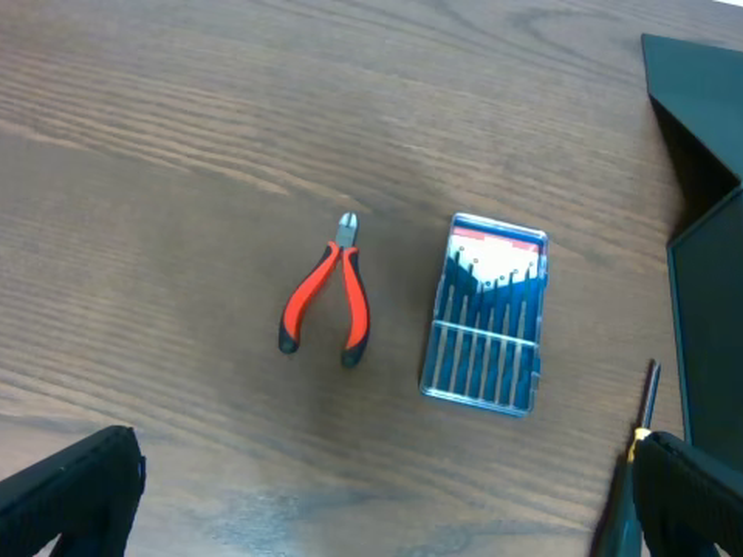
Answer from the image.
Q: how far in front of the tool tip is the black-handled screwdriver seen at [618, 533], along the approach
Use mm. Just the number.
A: 123
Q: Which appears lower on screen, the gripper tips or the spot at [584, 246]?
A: The gripper tips.
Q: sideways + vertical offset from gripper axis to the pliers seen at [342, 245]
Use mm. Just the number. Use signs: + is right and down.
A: (-32, 60)
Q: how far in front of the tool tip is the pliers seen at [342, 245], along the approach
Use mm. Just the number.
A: 253
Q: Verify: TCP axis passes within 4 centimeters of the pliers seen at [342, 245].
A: No.
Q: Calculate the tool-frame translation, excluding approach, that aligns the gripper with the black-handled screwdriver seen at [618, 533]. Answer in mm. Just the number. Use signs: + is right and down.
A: (133, 185)
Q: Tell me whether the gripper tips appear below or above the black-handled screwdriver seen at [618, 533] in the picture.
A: Above.
